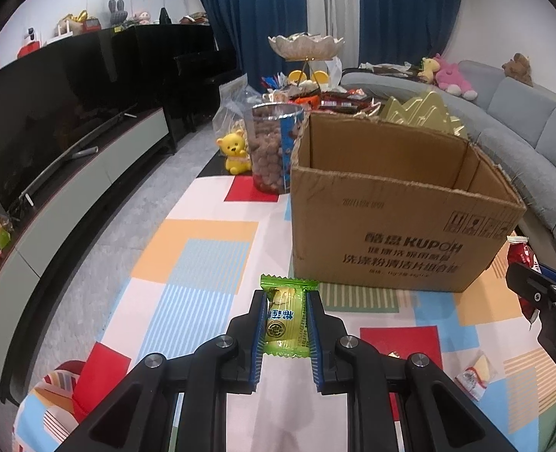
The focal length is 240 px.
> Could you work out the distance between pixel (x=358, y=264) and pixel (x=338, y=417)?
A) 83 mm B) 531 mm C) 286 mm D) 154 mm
D
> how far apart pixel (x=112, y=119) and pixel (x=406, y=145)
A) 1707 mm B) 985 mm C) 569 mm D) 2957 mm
A
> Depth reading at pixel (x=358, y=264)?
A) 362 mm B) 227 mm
B
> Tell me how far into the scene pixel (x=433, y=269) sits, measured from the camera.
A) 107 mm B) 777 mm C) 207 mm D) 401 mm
C
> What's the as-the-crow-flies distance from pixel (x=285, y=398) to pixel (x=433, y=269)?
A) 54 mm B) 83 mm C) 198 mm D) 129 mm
C
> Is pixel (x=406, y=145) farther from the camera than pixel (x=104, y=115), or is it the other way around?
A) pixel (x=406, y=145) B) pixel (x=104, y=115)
B
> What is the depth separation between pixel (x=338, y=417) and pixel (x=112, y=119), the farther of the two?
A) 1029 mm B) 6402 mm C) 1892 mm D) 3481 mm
A
